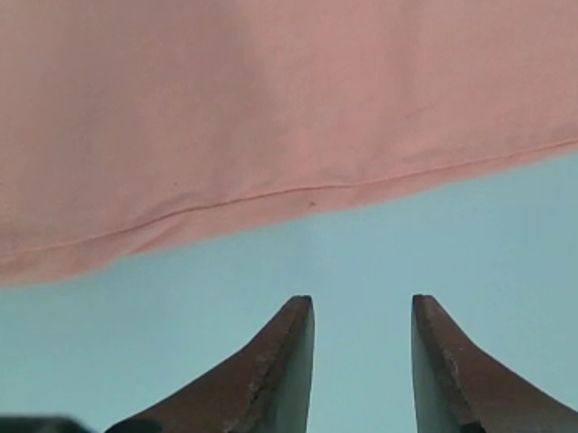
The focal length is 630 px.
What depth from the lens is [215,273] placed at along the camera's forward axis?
10.95 inches

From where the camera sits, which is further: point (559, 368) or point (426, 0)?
point (559, 368)

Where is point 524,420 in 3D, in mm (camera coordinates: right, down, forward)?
(29, 25, 73)

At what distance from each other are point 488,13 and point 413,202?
0.300 ft

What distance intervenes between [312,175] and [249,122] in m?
0.04

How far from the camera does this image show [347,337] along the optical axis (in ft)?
0.96

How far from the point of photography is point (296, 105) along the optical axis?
0.27m

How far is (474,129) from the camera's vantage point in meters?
0.28

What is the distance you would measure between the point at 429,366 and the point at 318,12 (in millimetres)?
197

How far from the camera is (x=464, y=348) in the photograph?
105 mm

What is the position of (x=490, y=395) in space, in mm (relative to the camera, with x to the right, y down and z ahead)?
(28, 25, 84)

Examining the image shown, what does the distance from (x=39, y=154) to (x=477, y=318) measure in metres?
0.21

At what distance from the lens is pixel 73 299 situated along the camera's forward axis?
0.27 m

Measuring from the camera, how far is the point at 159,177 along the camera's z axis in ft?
0.88

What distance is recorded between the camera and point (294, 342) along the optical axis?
11.3cm

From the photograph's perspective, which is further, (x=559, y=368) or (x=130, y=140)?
(x=559, y=368)

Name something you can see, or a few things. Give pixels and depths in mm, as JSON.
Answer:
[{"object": "hem", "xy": [329, 191], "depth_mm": 278}]
